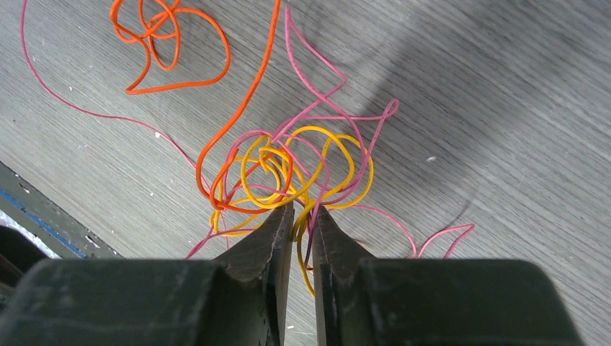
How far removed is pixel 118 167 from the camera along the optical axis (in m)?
0.252

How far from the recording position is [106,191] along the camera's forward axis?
27.7cm

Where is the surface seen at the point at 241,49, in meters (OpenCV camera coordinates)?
(-0.033, -0.062, 0.155)

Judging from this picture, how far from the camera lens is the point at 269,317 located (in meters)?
0.069

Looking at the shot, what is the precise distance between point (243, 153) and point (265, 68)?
5.6cm

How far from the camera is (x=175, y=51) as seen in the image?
172 millimetres

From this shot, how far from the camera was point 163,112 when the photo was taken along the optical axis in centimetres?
19.9

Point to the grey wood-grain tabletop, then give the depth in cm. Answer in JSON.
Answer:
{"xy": [548, 72], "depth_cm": 11.1}

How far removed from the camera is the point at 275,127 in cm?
17.0

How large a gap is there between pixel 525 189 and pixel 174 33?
0.187m

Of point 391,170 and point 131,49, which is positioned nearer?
point 391,170

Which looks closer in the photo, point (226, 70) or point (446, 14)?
point (446, 14)

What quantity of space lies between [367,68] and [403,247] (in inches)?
3.93

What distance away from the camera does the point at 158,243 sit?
0.931 ft

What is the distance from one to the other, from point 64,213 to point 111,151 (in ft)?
0.522

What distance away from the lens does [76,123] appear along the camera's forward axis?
244 mm

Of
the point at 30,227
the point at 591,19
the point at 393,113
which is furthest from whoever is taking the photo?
the point at 30,227

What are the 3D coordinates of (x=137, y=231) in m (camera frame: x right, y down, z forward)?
(-0.159, 0.053, 0.289)
